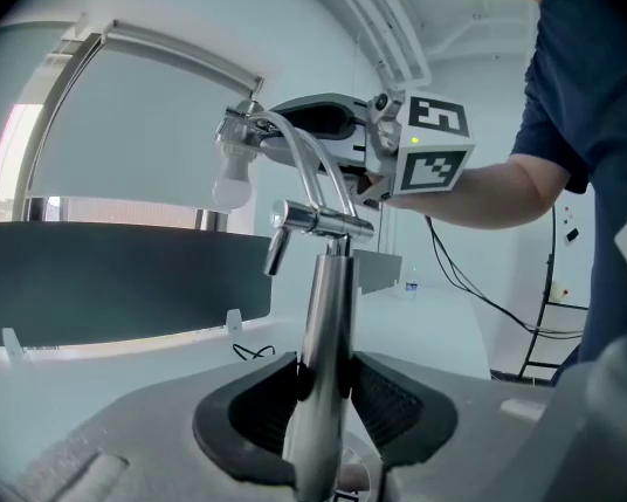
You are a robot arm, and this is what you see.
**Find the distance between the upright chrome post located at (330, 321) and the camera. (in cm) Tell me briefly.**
Estimated at 9.3cm.

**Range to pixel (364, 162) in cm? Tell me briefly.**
That's 15.2cm.

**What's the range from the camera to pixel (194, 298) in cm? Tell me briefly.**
Somewhere near 36.4cm.

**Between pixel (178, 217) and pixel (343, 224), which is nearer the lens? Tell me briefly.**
Pixel (343, 224) is closer to the camera.

